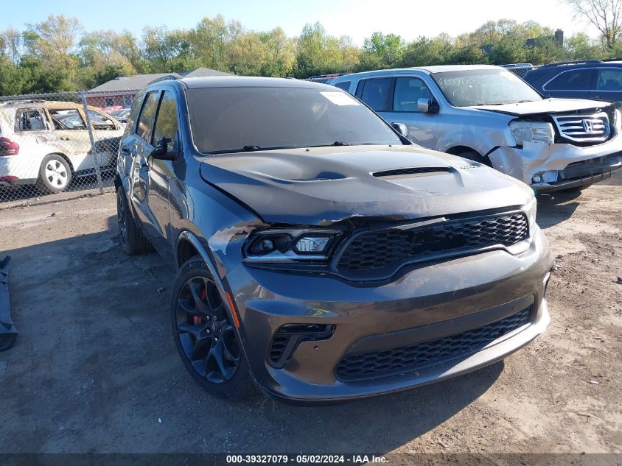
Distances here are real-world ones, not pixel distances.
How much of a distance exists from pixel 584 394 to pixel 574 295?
1.40 m

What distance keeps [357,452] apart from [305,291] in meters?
0.91

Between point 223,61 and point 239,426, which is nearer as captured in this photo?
point 239,426

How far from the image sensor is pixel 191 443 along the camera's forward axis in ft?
8.05

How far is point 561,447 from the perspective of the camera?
2.31 m

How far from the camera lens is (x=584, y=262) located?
451 centimetres

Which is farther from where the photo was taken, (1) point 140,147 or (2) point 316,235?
(1) point 140,147

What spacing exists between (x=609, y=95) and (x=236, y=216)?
9.33 metres

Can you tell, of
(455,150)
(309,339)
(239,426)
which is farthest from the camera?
(455,150)

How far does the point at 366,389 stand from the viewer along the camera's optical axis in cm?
214

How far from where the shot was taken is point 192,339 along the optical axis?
2919mm

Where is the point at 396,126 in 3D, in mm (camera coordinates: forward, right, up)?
(4129, 747, 930)

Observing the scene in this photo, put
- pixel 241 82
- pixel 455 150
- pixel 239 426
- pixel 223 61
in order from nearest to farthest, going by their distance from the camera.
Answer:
pixel 239 426, pixel 241 82, pixel 455 150, pixel 223 61

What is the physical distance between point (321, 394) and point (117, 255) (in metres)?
4.10

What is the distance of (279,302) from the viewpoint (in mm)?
2086

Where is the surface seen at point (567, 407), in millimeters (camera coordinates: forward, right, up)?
(2589, 1401, -953)

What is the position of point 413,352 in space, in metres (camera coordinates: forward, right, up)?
(2.25, 0.48, -0.57)

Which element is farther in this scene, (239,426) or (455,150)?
(455,150)

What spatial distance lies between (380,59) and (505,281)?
4682cm

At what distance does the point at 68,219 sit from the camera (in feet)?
24.6

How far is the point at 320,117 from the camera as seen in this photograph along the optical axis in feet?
12.4

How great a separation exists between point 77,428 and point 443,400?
204 centimetres

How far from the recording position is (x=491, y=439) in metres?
2.39
